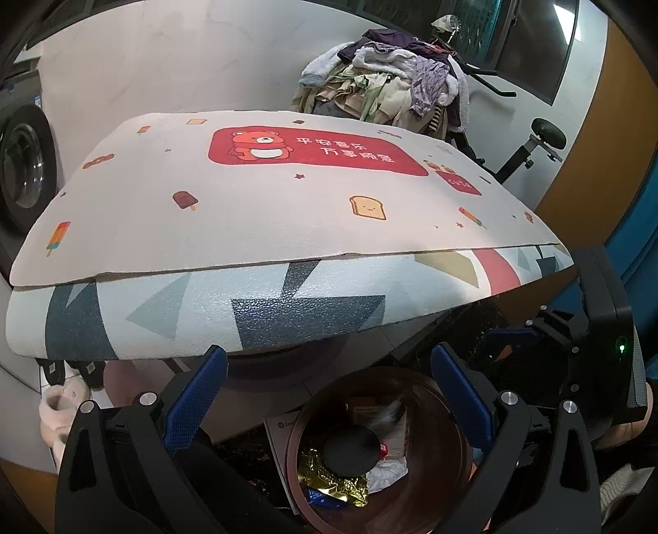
Query: What distance is the patterned foam mat at (288, 214) from the camera at?
Result: Roughly 24.2cm
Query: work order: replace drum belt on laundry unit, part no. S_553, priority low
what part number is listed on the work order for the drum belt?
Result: the part number listed is S_553.
Query: Compute the norm of the vector from the patterned foam mat at (288, 214) to the spot at (348, 341).
Result: Roughly 55.9cm
Query: How far off is the gold wrapper at (329, 481) from whoever took this picture?
Result: Roughly 28.8cm
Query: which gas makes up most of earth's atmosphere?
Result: nitrogen
Query: If you measured straight from the gold wrapper at (329, 481) to the spot at (448, 128) with a ruler, what would you get?
Result: Roughly 129.6cm
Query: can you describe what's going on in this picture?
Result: a gripper is held in front of a table-like surface with a pale cartoon-printed mat on top of a geometric-patterned cover, with an open bin holding some trash below. behind it there's a big pile of clothes, part of an exercise bike by a window, and a front-loading washer or dryer on the left.
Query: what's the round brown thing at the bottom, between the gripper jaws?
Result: a trash bin
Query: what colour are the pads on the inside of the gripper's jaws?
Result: blue
